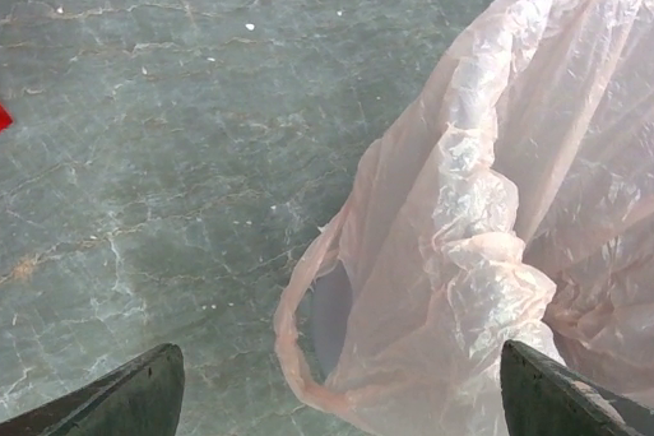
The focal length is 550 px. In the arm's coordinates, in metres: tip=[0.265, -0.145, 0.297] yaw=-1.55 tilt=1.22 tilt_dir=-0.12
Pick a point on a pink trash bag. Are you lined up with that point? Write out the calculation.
Pink trash bag: at (594, 212)
Where the gripper would land if lowered straight down: (202, 424)
Error right in the image ≈ 0.235 m
Error up in the image ≈ 0.137 m
Image right, in the arm's axes = (cos(yaw), sin(yaw)) = (cos(-1.55), sin(-1.55)) = (0.021, -1.000)
Image up, in the arm's axes = (-sin(yaw), cos(yaw)) = (1.000, 0.021)
Move = error right * image right + error up * image up = 0.235 * (0.021, -1.000) + 0.137 * (1.000, 0.021) = (0.142, -0.232) m
New position = tip + move = (0.265, -0.145) + (0.142, -0.232) = (0.407, -0.377) m
Length of the move = sqrt(0.142^2 + (-0.232)^2) = 0.272 m
Lined up (within 0.02 m)? 0.272 >= 0.02, so no
